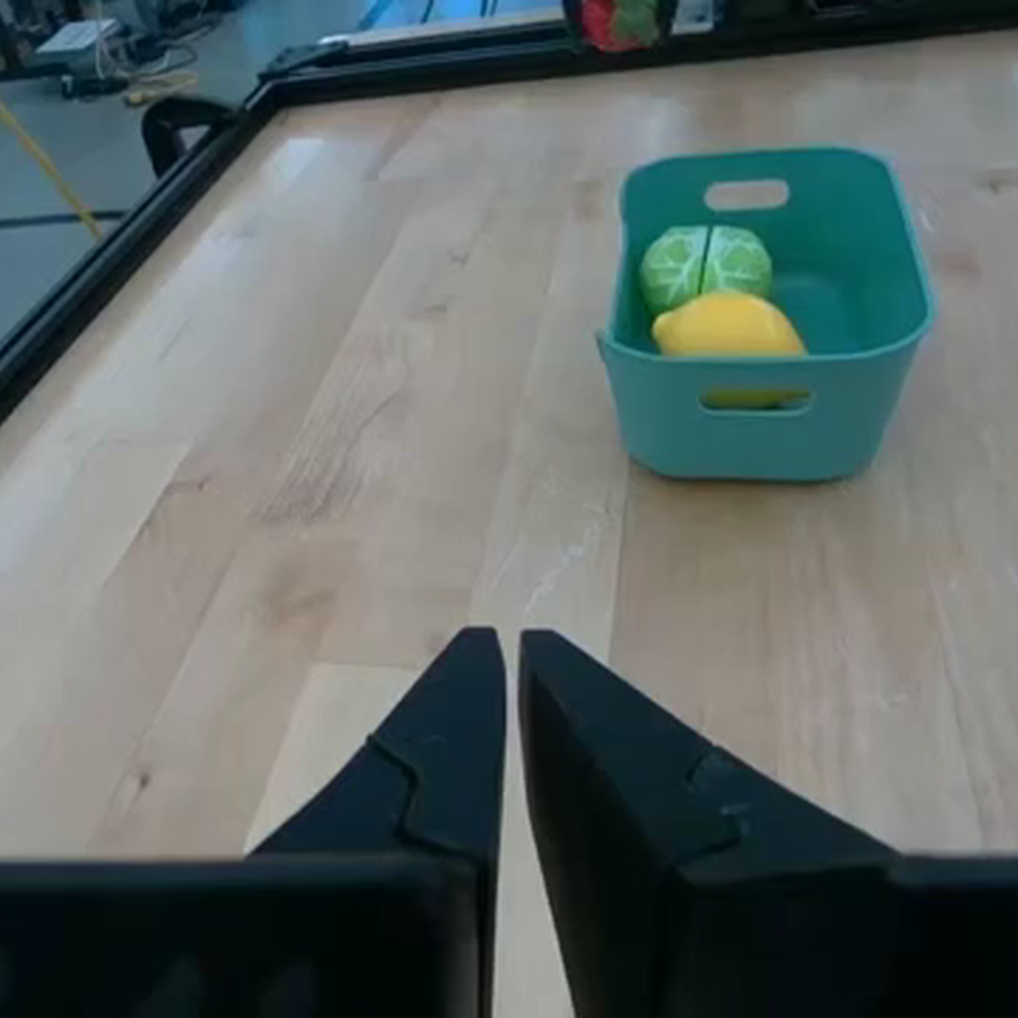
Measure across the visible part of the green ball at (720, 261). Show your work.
Actual size: about 5.1 cm
Opposite edges: (639, 276), (767, 253)
Size in pixels = sqrt((767 - 639)^2 + (276 - 253)^2) = 130 px
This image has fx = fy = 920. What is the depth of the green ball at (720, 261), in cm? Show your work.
Distance = focal length * actual size / size in pixels = 920 * 5.1 / 130 = 36.1 cm
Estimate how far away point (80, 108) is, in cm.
403.4
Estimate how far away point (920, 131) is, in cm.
50.4
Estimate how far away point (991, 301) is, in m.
0.380
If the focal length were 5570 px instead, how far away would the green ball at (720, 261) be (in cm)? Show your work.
Distance = focal length * actual size / size in pixels = 5570 * 5.1 / 130 = 218.5 cm
